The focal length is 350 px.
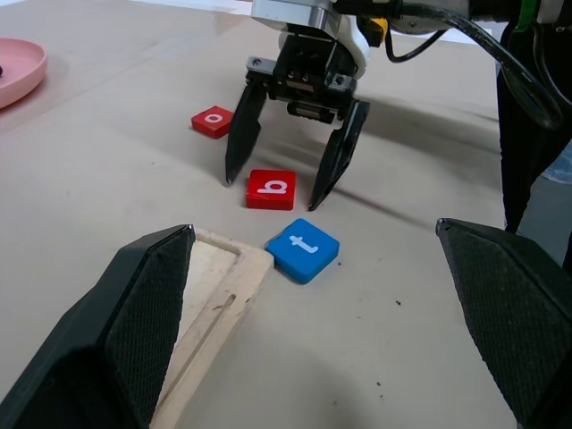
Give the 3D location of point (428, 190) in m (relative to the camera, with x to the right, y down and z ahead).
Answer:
(0.099, -0.017, 0.245)

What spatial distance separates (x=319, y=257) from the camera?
0.188 m

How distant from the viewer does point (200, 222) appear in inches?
8.56

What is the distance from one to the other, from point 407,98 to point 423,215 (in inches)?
6.88

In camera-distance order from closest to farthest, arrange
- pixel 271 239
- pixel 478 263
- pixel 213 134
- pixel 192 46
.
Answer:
pixel 478 263
pixel 271 239
pixel 213 134
pixel 192 46

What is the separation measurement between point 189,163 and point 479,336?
22.4cm

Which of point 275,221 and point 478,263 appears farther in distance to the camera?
point 275,221

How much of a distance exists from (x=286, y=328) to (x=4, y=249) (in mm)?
166

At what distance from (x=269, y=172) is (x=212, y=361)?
0.131 meters

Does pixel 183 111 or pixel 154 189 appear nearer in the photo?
pixel 154 189

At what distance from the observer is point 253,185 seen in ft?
0.758

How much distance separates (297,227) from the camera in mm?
204

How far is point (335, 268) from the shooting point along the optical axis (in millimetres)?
193

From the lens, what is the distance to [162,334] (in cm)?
7.8

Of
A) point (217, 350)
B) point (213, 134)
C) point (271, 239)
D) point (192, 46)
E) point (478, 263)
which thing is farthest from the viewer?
point (192, 46)

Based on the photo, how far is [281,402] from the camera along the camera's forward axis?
14.1cm

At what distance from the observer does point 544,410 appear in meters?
0.062

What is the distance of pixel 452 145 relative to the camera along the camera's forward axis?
293mm

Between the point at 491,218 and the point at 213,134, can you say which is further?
the point at 213,134

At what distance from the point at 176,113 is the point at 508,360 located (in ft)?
1.014

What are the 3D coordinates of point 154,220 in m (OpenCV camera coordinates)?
(-0.082, 0.003, 0.216)

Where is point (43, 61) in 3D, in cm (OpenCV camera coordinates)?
(-23.1, -14.6, 32.9)
